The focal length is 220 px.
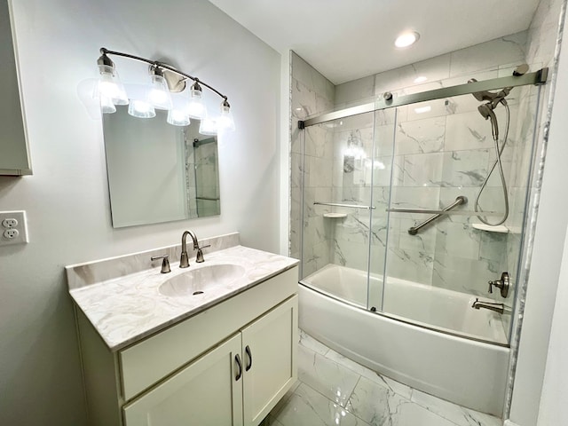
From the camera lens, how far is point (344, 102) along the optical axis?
2391mm

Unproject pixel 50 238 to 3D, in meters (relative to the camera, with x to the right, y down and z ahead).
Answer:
(-0.90, 0.10, 0.84)

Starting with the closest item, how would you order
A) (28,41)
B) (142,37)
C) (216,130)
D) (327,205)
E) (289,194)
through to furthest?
(28,41)
(142,37)
(216,130)
(289,194)
(327,205)

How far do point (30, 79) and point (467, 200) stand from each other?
2683 millimetres

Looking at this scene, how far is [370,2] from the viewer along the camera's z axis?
51.4 inches

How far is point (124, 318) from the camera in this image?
69 cm

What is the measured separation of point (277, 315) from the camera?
1.10 m

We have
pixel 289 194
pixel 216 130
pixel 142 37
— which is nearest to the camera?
pixel 142 37

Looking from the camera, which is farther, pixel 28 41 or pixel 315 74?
pixel 315 74

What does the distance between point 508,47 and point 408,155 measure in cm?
93

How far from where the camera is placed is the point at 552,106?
974 millimetres

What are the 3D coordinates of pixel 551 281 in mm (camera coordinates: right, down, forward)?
(1192, 306, 974)

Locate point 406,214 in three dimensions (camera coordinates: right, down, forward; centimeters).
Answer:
(117, 1, 210)

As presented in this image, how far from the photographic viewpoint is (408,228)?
6.89ft

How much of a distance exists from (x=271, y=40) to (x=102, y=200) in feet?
5.20

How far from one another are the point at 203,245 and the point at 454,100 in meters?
2.22

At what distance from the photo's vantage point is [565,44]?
907 mm

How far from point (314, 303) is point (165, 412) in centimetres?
131

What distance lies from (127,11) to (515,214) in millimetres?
2396

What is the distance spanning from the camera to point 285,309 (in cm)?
115

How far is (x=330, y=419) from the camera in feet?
3.94

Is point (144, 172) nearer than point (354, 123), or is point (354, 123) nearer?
point (144, 172)

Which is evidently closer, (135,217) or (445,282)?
(135,217)
